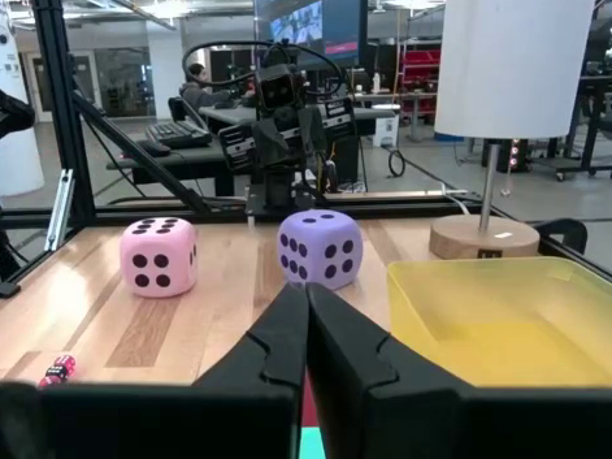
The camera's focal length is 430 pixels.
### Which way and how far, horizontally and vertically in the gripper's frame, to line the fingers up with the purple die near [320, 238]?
5.1 cm to the right and 12.9 cm down

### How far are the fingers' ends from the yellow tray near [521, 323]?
41.7 cm

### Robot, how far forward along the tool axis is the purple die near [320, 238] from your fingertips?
35.6 cm

